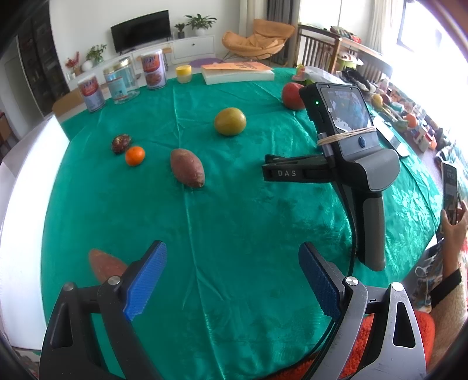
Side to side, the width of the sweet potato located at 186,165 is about 4.1 centimetres.
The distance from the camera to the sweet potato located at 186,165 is 22.2 centimetres.
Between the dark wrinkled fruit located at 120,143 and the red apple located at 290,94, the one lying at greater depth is the red apple.
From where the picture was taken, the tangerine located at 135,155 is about 25.5 centimetres away.
